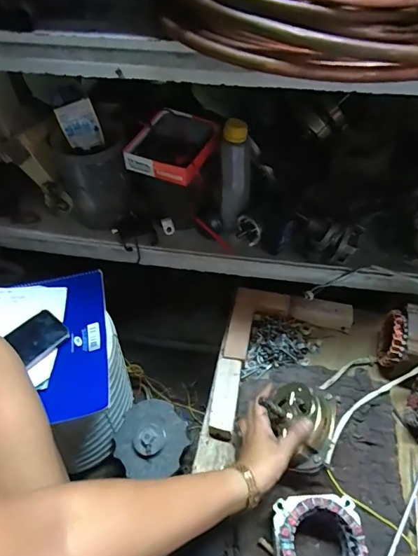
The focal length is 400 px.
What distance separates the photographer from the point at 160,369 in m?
1.084

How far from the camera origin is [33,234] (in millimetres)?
812

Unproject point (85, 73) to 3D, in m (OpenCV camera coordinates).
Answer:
(-0.162, -0.268, 0.523)

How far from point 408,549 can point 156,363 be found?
2.320 feet

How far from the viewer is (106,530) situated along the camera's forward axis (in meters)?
0.344

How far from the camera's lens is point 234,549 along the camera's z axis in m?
0.535

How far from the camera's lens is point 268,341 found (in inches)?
28.17

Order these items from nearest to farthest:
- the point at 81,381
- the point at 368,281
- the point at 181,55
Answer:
the point at 181,55
the point at 81,381
the point at 368,281

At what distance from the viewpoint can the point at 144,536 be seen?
36.3 centimetres

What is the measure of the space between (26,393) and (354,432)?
0.478 metres

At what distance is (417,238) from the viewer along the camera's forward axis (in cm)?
72.7

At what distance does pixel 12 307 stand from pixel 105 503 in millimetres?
512

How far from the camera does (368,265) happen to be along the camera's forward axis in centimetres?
74.4

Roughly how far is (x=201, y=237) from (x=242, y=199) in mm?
116

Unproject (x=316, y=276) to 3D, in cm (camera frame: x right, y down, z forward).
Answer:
(21.0, -0.3, 77.3)

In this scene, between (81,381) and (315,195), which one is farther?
(315,195)

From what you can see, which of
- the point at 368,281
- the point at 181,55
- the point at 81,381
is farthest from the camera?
the point at 368,281

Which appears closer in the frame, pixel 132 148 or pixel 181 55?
pixel 181 55

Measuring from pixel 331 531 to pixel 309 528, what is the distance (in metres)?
0.029

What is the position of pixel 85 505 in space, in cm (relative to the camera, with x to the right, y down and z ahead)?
(-10.6, 19.5, 34.4)

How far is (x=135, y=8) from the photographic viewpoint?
598mm

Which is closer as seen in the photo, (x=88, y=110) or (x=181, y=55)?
(x=181, y=55)

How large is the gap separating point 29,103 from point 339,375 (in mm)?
799
